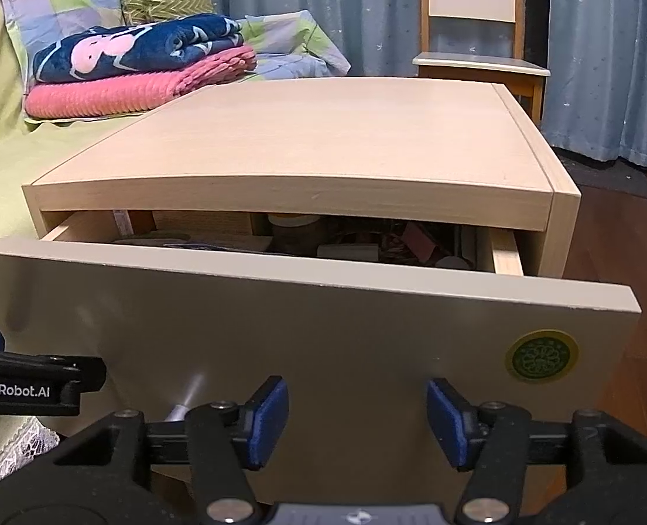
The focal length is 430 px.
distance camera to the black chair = not visible
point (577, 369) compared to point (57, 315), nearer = point (577, 369)
